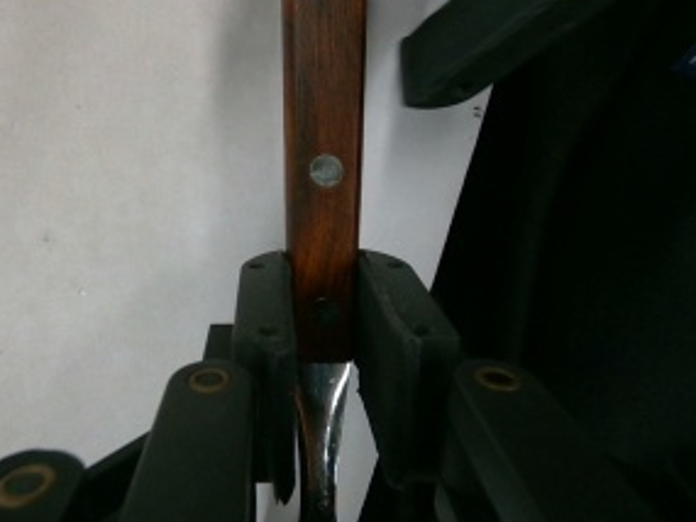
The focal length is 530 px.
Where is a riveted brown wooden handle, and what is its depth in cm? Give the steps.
Position in the image: (311, 64)
Endpoints: (286, 163), (360, 163)
Apparent size = 360 - 286 = 74 px
Real size ~ 1.1 cm
Depth = focal length * real size / apparent size = 530 * 1.1 / 74 = 7.9 cm
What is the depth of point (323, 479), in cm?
9.2
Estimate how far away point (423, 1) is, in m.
0.131
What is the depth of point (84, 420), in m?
0.114
